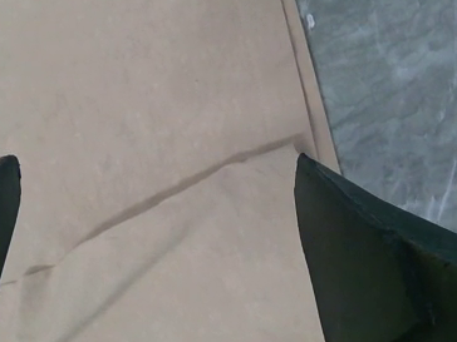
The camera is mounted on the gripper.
The arm's lateral step to align the jaws with the tan cloth @ <91, 30> is 0.04 metres to the left.
Ignoring sideways offset, the tan cloth @ <91, 30> is ahead of the fingertips along the tool axis by 0.13 metres.
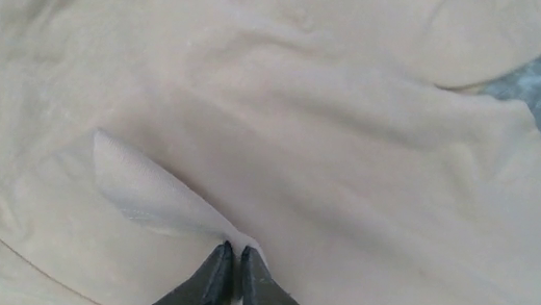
The arm's lateral step to align the jaws with the tan cloth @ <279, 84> is 0.02 metres to the right.
Ignoring sideways offset, the tan cloth is ahead of the fingertips along the tool axis by 0.13 metres.
